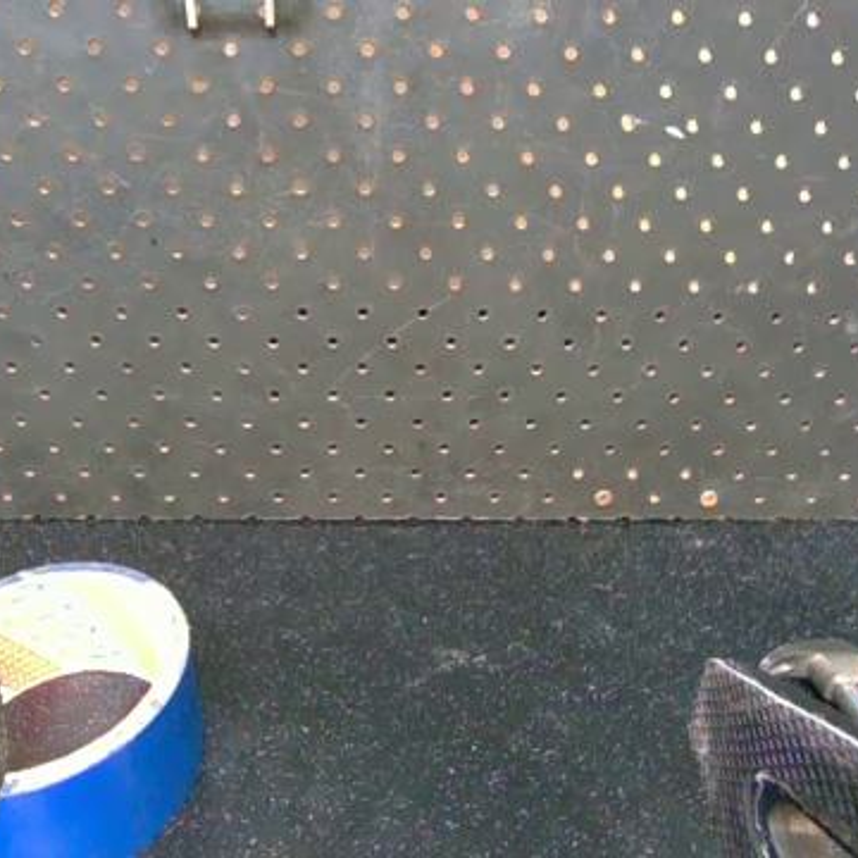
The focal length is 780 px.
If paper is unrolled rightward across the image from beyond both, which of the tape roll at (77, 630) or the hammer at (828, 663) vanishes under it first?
the tape roll

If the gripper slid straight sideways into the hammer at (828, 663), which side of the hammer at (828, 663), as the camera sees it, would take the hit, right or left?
left

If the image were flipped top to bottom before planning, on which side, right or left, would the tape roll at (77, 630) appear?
left

